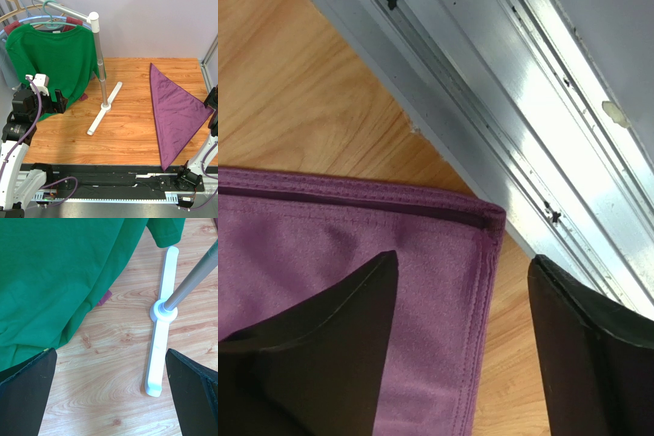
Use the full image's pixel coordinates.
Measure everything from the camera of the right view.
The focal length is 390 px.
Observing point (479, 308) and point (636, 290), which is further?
point (636, 290)

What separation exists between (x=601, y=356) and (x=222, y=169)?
0.143m

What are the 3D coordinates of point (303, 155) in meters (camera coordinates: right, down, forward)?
(-0.049, -0.023, 0.148)

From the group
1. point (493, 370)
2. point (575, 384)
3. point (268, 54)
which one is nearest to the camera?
point (575, 384)

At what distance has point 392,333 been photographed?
182 mm

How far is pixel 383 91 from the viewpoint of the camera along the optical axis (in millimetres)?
137

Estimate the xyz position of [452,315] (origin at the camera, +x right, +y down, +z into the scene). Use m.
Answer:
(0.008, 0.044, 0.177)

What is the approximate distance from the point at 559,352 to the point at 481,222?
68 millimetres

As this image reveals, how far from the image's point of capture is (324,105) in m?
0.140

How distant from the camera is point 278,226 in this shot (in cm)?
15.8

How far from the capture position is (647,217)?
0.178 metres

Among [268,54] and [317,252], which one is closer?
[268,54]

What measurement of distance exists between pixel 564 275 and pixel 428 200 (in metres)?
0.061

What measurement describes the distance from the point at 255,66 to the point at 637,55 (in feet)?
0.451

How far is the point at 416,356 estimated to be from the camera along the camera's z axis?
188 millimetres

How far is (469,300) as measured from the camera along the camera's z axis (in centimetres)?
17.2

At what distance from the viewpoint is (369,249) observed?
16.3 centimetres

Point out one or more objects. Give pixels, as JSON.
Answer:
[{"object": "aluminium rail", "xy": [572, 136]}]
